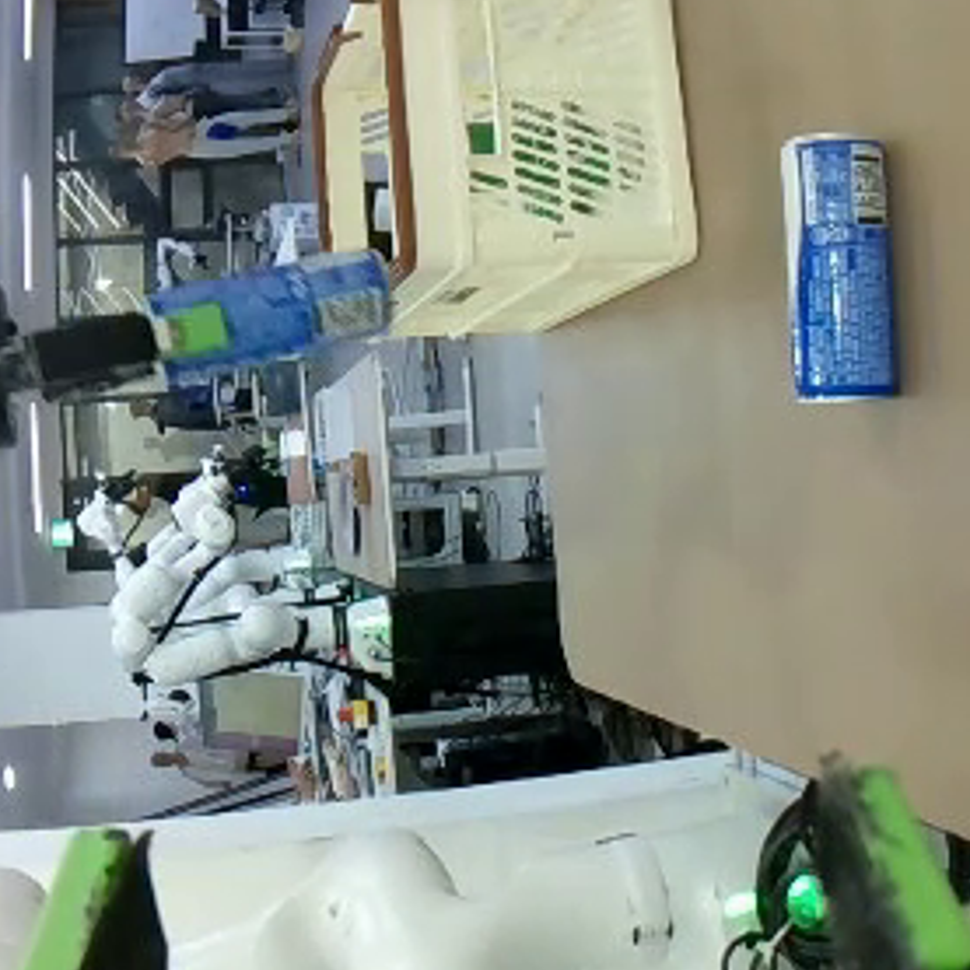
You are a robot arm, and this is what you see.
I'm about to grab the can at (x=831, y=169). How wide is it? approximately 51 millimeters
